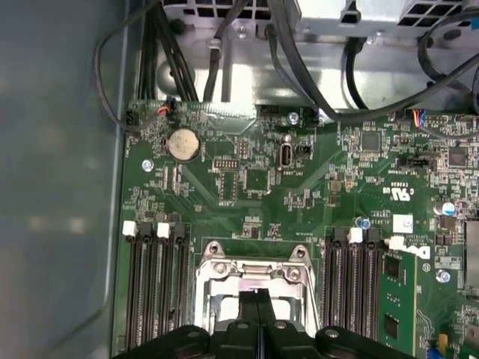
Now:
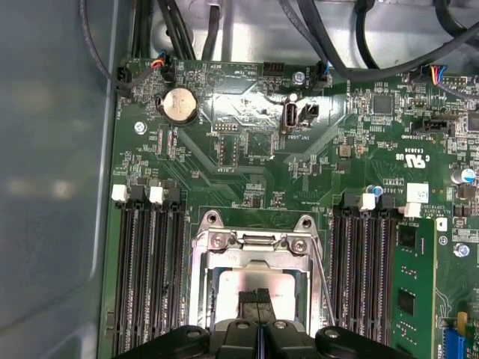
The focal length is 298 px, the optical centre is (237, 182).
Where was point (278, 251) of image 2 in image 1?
[275, 279]
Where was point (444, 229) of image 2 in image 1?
[428, 257]
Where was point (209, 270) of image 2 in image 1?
[211, 297]
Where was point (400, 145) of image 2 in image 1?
[387, 179]
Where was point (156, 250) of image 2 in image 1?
[163, 278]
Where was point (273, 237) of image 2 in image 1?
[270, 266]
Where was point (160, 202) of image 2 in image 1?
[167, 236]
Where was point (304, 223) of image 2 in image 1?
[299, 252]
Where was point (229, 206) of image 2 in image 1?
[229, 237]
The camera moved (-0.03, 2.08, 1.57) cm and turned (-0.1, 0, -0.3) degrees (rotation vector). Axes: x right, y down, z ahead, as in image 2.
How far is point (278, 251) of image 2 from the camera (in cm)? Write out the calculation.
In image 1: (275, 279)
Lens distortion: small
With the camera's turn undone = (275, 279) rotated by (0.1, 0, 0.3) degrees = (274, 279)
Shift in y = 279 - 251 = 28 px
Pixels from centre = 279 - 182 = 97 px
Depth = (focal length · move down - pixels from centre · move ahead) / shift = (298 · 2.08 - 97 · 1.57) / 28 = (619.84 - 152.29) / 28 = 467.55 / 28 = 16.7 cm
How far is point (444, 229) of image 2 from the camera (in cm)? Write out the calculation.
In image 1: (428, 257)
Lens distortion: small
With the camera's turn undone = (428, 257) rotated by (0.1, 0, 0.3) degrees = (428, 257)
Shift in y = 257 - 229 = 28 px
Pixels from centre = 257 - 182 = 75 px
Depth = (focal length · move down - pixels from centre · move ahead) / shift = (298 · 2.08 - 75 · 1.57) / 28 = (619.84 - 117.75) / 28 = 502.09 / 28 = 17.9 cm
